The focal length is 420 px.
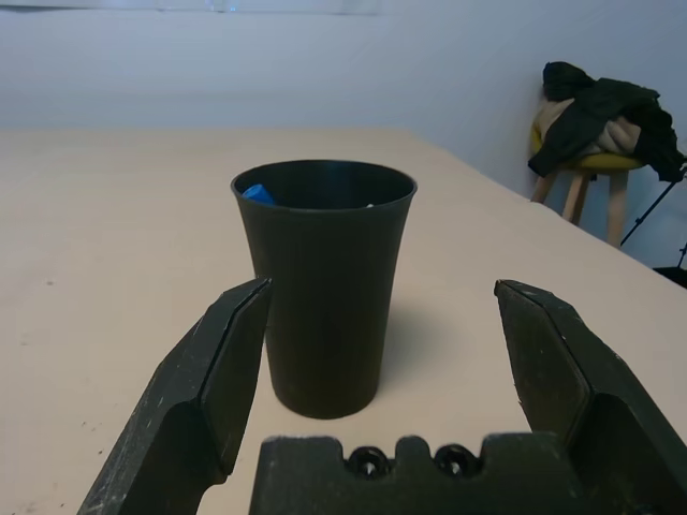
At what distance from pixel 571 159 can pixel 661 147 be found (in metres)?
0.232

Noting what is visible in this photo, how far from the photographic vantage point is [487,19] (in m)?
1.289

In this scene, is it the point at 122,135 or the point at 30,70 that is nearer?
the point at 122,135

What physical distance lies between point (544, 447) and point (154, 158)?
0.764m

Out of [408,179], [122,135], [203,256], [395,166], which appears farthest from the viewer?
[122,135]

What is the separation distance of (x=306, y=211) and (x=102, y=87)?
131.1 cm

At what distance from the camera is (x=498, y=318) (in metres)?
0.305

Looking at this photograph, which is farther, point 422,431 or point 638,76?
point 638,76

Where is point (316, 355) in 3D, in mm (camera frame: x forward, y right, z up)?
(200, -11, -47)

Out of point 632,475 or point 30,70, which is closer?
point 632,475

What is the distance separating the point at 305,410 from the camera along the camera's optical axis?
0.217 m

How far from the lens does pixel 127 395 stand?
22.6 cm

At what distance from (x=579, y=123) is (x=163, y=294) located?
128.6 centimetres

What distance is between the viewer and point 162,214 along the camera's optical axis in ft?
1.552

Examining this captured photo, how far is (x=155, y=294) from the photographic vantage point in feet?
1.050

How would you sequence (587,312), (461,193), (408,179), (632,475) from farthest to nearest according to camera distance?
(461,193)
(587,312)
(408,179)
(632,475)

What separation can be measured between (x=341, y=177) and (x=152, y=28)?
1.205 m

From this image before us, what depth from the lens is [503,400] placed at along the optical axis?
0.760 ft

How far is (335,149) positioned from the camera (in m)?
0.800

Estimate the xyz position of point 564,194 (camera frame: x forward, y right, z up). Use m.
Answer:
(1.631, 0.878, 0.243)

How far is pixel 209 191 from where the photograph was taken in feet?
1.807

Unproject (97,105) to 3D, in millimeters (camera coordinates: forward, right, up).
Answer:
(1199, -708, 439)

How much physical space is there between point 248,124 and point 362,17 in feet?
1.527
